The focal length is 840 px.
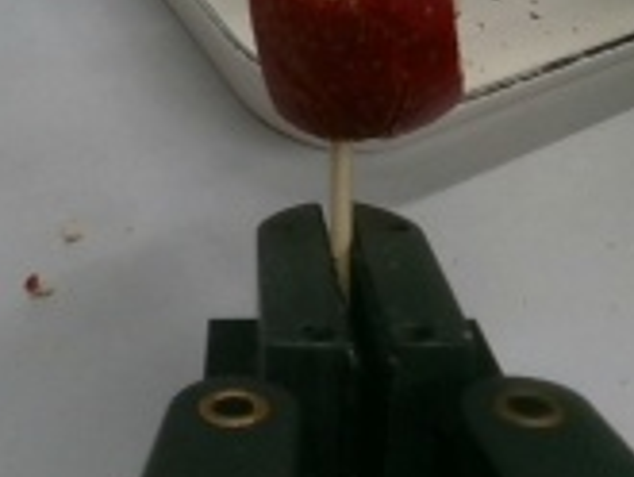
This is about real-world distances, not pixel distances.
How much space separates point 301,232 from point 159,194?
51 millimetres

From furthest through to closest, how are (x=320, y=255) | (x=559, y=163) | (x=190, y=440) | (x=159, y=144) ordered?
(x=559, y=163), (x=159, y=144), (x=320, y=255), (x=190, y=440)

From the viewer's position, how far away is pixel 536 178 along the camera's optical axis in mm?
166

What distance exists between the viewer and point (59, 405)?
116 millimetres

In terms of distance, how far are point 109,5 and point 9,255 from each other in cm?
6.2

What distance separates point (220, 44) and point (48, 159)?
3.6 centimetres

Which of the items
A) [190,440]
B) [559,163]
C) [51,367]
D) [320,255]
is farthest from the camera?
[559,163]

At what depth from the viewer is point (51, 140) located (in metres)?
0.14

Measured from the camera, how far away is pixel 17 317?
0.399ft

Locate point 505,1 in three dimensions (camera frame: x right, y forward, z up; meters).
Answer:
(0.042, 0.192, 0.054)

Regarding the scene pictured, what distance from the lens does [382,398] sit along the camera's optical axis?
7.6 centimetres

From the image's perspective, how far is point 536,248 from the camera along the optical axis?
156mm

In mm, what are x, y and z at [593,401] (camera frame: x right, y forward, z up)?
(44, 140, -26)

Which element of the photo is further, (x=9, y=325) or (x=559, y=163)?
(x=559, y=163)

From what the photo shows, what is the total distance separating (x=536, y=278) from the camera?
0.497 feet

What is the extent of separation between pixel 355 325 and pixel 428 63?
0.091ft

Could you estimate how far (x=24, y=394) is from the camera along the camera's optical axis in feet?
0.38

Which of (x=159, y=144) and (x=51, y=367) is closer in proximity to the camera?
(x=51, y=367)

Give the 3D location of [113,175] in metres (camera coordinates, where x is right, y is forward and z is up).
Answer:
(-0.035, 0.141, 0.011)

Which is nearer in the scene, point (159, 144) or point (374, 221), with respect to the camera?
point (374, 221)

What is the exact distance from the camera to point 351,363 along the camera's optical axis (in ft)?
0.25

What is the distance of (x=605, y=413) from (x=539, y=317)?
19mm
